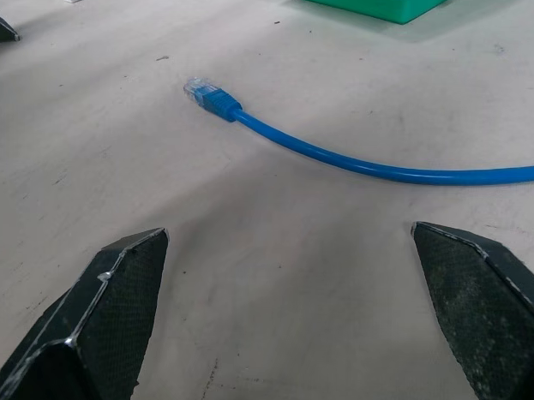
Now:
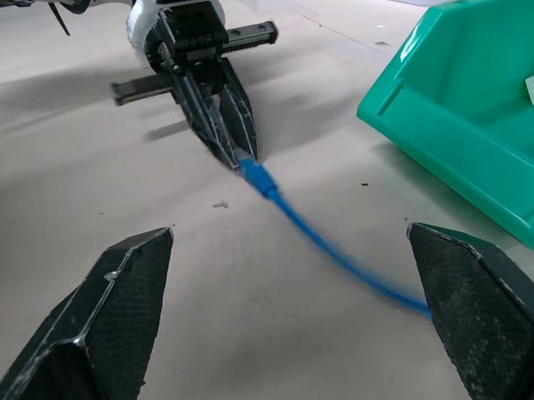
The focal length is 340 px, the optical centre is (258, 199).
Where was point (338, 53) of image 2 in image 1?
out of view
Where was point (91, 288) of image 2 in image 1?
on the gripper
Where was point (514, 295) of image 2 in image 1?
on the gripper
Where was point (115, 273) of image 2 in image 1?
on the gripper
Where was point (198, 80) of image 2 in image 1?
out of view
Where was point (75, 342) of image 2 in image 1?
on the gripper
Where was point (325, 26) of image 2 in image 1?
out of view
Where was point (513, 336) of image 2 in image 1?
on the gripper
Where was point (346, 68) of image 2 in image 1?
out of view
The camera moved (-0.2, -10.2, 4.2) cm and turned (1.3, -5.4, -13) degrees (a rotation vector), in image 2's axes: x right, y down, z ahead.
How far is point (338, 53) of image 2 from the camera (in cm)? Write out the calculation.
Same point in image 1: out of view, so can't triangulate
Depth ≈ 30.3 cm
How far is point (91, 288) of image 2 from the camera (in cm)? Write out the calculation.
Same point in image 1: it moves with the camera, so can't triangulate
Depth ≈ 6.5 cm
